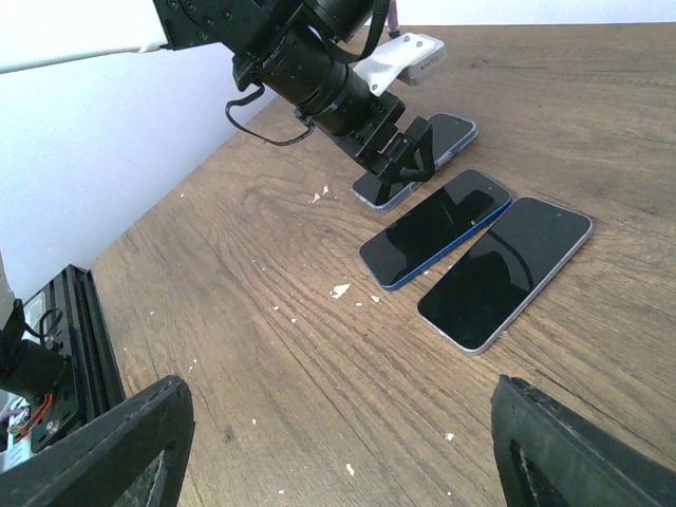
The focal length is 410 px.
- What's your best estimate of how long the phone seen at (524, 248) is? Use a full sentence.
- The true length of the phone seen at (524, 248), not its pixel size, is 14.8 cm.
- Camera-to-phone seen at (524, 248) range? Use a full sentence.
- Measured from the camera, the phone seen at (524, 248) is 33.8 cm away.
